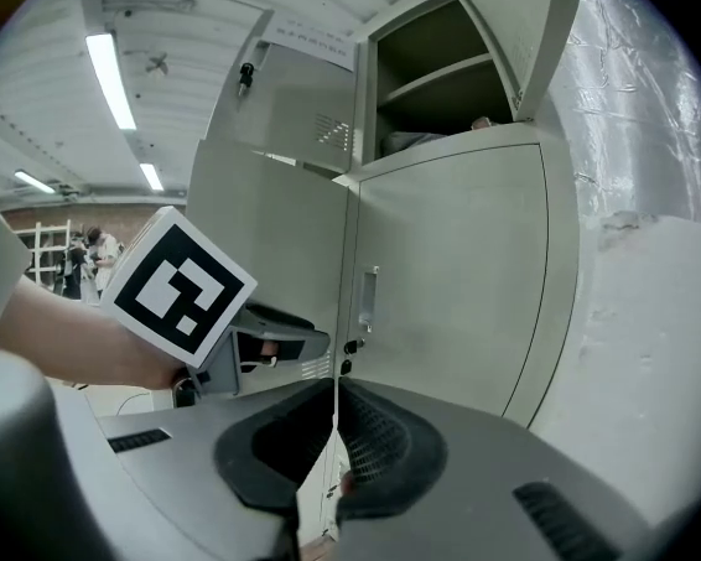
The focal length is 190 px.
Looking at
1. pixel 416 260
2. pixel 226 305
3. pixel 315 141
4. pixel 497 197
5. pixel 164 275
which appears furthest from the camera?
pixel 315 141

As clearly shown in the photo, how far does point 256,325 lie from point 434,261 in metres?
0.207

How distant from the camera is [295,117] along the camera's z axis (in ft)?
0.877

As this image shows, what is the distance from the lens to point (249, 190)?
8.86 inches

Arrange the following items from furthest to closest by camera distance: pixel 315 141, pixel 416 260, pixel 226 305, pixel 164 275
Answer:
pixel 315 141
pixel 416 260
pixel 226 305
pixel 164 275

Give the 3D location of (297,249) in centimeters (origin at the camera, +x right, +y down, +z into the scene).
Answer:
(-8.4, -5.0, 29.2)

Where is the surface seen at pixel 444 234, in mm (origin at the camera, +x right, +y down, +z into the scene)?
(114, -56, 215)

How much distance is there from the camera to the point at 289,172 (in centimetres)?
26.1

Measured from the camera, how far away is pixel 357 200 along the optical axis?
32.5 cm

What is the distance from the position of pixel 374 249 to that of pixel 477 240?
0.150 meters

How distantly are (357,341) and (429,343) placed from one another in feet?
0.422

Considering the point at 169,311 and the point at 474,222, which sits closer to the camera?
the point at 169,311

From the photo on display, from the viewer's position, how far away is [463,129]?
1.161 ft

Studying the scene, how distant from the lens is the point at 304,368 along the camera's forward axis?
32.8 centimetres

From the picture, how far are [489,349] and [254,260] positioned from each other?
0.313 m

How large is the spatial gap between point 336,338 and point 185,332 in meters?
0.319

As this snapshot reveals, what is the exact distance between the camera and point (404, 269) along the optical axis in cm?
25.7

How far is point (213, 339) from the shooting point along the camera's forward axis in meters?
0.085

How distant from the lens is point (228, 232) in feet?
0.700

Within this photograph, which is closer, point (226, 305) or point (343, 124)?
point (226, 305)

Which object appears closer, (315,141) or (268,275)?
(268,275)

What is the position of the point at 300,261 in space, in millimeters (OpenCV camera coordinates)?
(-82, -31, 298)

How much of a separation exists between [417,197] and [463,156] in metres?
0.078
